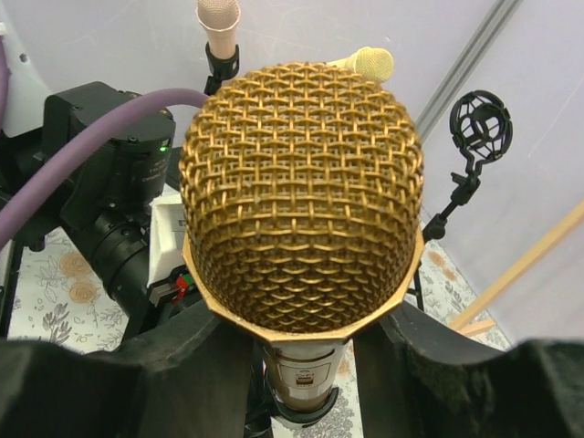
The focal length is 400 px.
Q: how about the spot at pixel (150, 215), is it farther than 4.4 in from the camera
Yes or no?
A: Yes
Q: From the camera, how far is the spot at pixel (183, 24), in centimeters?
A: 59.0
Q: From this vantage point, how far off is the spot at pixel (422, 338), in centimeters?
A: 7.7
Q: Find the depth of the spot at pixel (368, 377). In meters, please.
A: 0.100
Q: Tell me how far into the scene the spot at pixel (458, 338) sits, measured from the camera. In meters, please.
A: 0.078
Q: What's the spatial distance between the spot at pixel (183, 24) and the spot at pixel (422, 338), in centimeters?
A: 62.8
